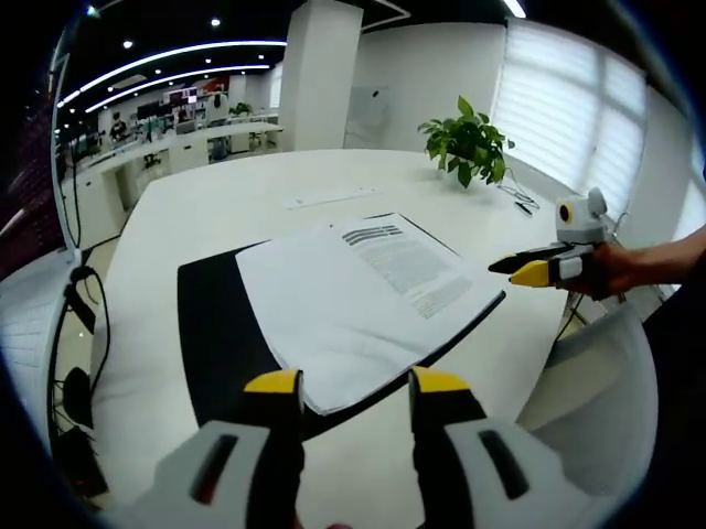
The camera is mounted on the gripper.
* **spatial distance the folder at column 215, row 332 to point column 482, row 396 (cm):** 33.3
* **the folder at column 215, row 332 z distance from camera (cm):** 24.2
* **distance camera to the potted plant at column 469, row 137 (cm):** 74.8
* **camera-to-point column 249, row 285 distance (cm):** 31.0
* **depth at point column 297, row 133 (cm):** 242.7
